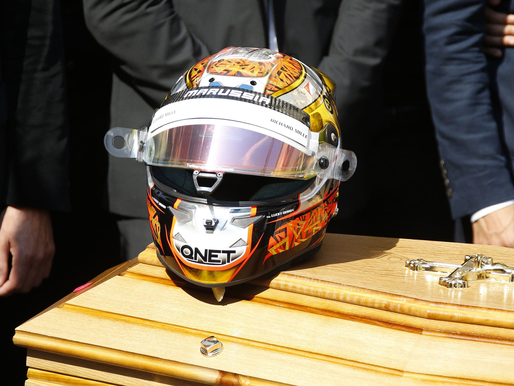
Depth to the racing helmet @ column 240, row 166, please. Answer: roughly 88.7 cm
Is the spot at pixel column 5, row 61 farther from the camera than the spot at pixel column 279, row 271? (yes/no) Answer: yes
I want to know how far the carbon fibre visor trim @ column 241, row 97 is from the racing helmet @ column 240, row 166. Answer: roughly 9.2 cm
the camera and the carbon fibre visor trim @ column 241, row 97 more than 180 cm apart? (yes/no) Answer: no
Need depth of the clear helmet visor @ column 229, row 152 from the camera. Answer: roughly 89.4 cm
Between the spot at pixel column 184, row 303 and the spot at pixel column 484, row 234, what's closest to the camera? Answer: the spot at pixel column 184, row 303
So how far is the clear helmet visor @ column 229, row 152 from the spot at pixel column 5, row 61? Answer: roughly 43.1 cm
